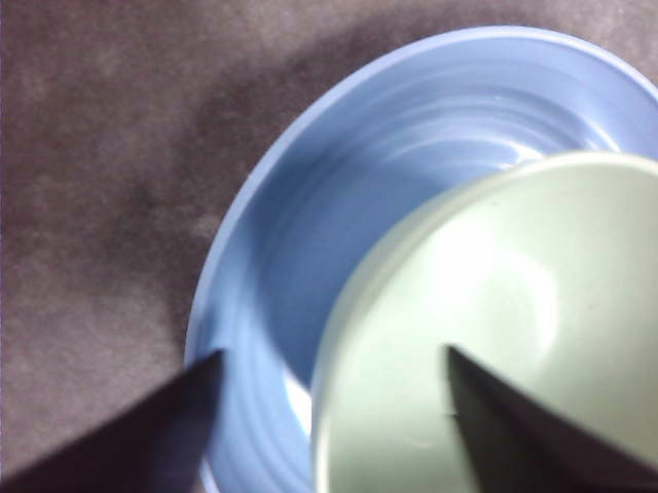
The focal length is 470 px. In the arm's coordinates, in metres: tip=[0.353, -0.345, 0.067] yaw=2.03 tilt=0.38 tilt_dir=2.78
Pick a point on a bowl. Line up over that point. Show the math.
Bowl: at (514, 329)
Going straight down, the gripper lands at: (313, 328)
Error right in the picture ≈ 0.074 m
Error up in the picture ≈ -0.005 m
Picture right, in the arm's axes = (cos(yaw), sin(yaw)) = (cos(2.03), sin(2.03)) = (-0.443, 0.896)
Picture up, in the arm's axes = (-sin(yaw), cos(yaw)) = (-0.896, -0.443)
Move = error right × picture right + error up × picture up = 0.074 × (-0.443, 0.896) + (-0.005) × (-0.896, -0.443) = (-0.028, 0.069) m
New position = tip + move = (0.353, -0.345) + (-0.028, 0.069) = (0.325, -0.276) m
Length of the move = √((-0.028)² + 0.069²) = 0.074 m
Lined up before moving (within 0.02 m)? 0.074 ≥ 0.02, so no
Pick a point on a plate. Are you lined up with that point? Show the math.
Plate: at (339, 185)
Going straight down, the gripper lands at: (313, 328)
Error right in the picture ≈ 0.008 m
Error up in the picture ≈ 0.046 m
Picture right, in the arm's axes = (cos(yaw), sin(yaw)) = (cos(2.03), sin(2.03)) = (-0.443, 0.896)
Picture up, in the arm's axes = (-sin(yaw), cos(yaw)) = (-0.896, -0.443)
Move = error right × picture right + error up × picture up = 0.008 × (-0.443, 0.896) + 0.046 × (-0.896, -0.443) = (-0.045, -0.013) m
New position = tip + move = (0.353, -0.345) + (-0.045, -0.013) = (0.308, -0.358) m
Length of the move = √((-0.045)² + (-0.013)²) = 0.047 m
Lined up (within 0.02 m)? 0.047 ≥ 0.02, so no
